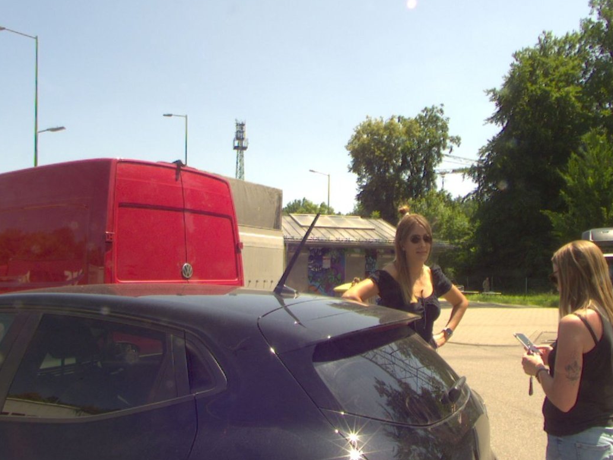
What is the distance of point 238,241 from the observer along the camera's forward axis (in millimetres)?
6213

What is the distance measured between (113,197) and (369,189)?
6105 cm

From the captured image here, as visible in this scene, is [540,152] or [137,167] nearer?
[137,167]

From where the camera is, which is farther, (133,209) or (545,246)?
(545,246)

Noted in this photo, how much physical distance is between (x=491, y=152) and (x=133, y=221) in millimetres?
52146

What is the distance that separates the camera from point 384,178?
2597 inches

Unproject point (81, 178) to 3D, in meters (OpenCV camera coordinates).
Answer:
(-2.01, -0.43, 5.15)

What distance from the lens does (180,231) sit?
5.47 metres

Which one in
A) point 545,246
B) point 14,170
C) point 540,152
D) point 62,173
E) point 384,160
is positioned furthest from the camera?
point 384,160

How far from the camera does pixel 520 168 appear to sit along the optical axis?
50.5 m

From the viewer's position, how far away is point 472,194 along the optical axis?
56.5 m

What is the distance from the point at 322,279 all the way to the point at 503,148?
96.3 ft

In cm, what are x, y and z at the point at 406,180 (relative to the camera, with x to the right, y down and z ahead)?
(1139, -539, 6774)

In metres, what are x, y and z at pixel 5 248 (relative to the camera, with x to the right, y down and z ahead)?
(-2.97, 0.18, 5.62)

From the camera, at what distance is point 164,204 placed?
211 inches

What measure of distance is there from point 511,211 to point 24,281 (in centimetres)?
5326

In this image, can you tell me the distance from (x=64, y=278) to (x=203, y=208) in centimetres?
146

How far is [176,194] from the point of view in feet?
18.0

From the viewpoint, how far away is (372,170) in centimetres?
6403

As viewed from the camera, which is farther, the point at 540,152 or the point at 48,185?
the point at 540,152

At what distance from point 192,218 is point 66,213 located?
114 cm

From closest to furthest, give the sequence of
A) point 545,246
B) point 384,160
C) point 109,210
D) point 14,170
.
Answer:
point 109,210
point 14,170
point 545,246
point 384,160

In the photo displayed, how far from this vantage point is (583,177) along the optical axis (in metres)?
34.4
